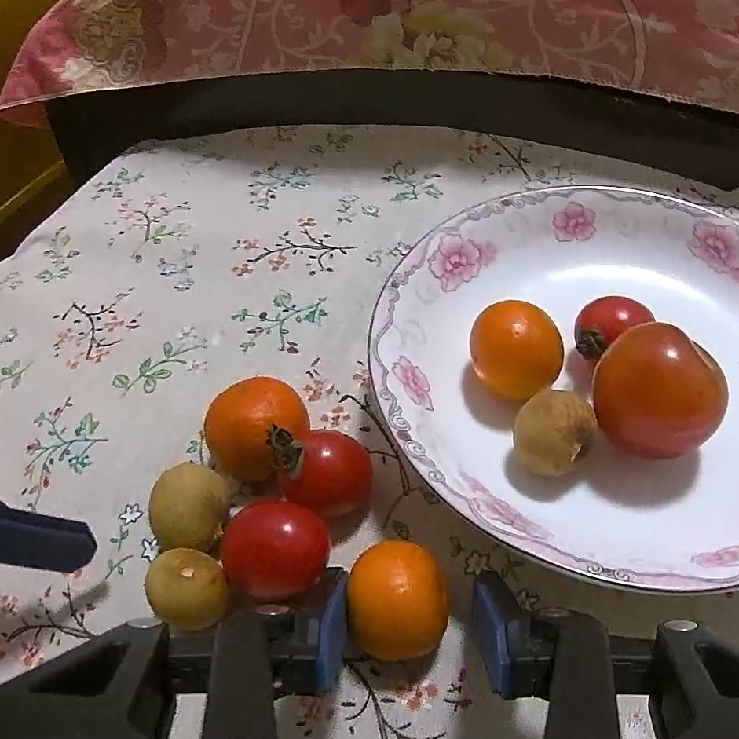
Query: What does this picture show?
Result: A gripper is positioned around an orange fruit on a floral tablecloth, with other small round fruits and tomatoes beside it and on a flower-patterned plate.
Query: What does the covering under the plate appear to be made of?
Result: It appears to be made of fabric.
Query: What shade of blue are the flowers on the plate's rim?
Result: They're pink, not blue.
Query: What would you say the width of the tan longan at 554,431 is?
Result: 0.9 in
